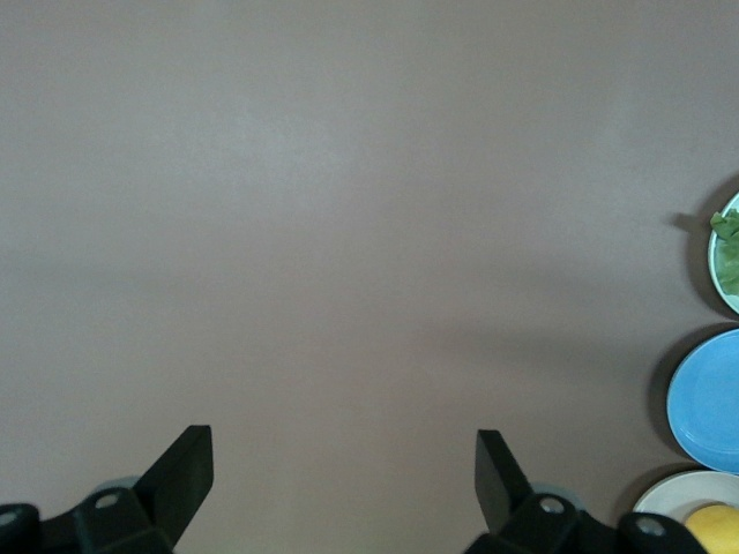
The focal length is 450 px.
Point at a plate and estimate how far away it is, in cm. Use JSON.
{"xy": [704, 387], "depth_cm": 57.2}
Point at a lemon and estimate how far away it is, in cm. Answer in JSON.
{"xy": [711, 524], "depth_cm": 58.4}
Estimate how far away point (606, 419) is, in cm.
60.3
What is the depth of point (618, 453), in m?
0.610
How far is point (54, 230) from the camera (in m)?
0.617
